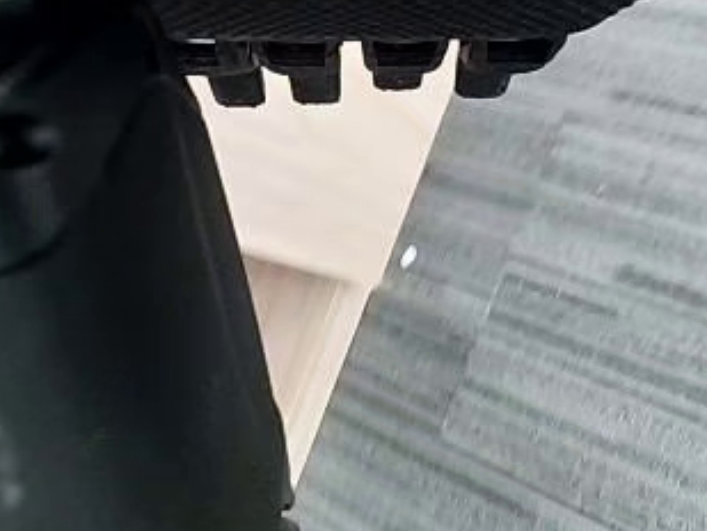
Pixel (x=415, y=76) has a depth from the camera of 4.5 inches.
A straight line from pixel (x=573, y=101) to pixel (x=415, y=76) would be 21.5 inches long.
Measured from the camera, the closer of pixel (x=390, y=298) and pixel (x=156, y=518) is pixel (x=156, y=518).
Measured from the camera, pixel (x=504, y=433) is 23.8 inches away.
